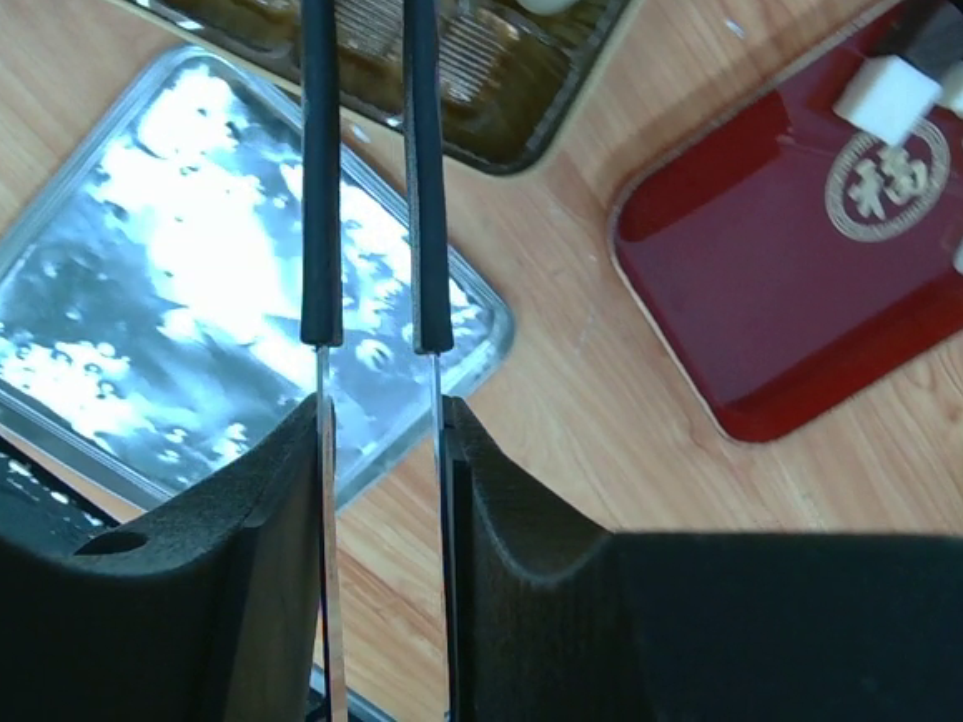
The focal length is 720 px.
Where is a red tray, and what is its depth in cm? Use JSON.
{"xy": [800, 293], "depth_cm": 33.6}
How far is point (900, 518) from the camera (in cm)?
41.7
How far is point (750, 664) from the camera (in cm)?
3.0
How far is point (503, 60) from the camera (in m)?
0.26
